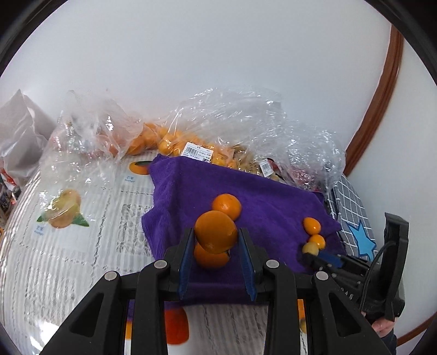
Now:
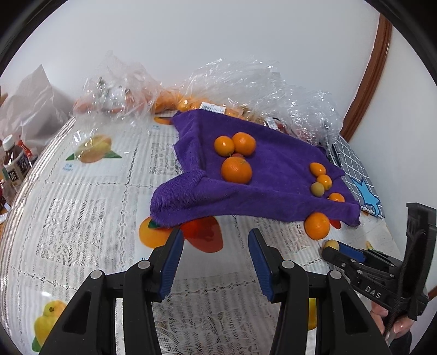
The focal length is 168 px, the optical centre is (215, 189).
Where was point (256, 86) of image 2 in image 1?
[252, 120]
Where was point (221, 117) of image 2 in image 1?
[206, 166]
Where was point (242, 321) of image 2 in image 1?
out of view
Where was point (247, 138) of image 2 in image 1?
[231, 202]
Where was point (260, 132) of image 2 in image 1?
[251, 182]
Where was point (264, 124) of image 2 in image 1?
[257, 171]
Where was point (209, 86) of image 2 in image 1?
[197, 121]
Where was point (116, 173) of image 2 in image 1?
[83, 248]
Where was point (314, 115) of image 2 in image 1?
[315, 155]
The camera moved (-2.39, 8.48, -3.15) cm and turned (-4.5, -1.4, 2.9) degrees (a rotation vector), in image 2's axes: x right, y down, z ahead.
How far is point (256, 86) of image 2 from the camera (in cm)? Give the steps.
In image 1: (252, 120)
Lens distortion: too large to triangulate
Estimated depth ~ 38.7 cm
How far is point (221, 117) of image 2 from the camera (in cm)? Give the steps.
In image 1: (206, 166)
Lens distortion: too large to triangulate
Estimated depth ~ 31.6 cm
